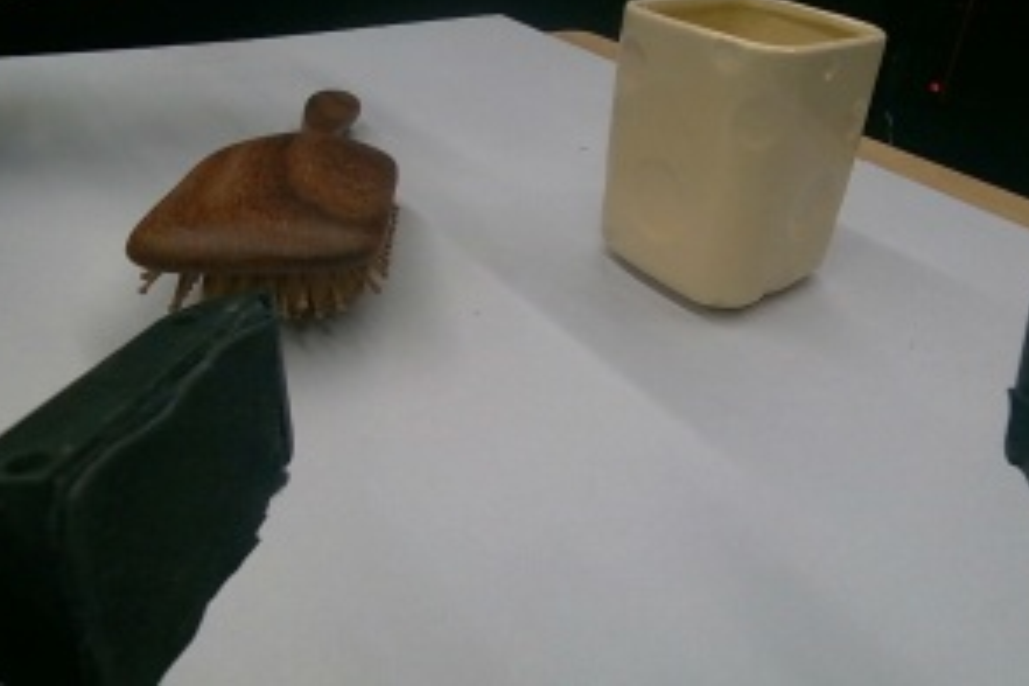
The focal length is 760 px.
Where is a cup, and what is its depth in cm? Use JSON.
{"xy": [747, 68], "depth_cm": 25.4}
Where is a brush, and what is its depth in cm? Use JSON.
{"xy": [271, 222], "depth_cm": 24.0}
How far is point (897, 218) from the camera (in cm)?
40.7
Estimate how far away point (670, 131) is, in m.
0.285
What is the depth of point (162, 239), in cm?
23.4
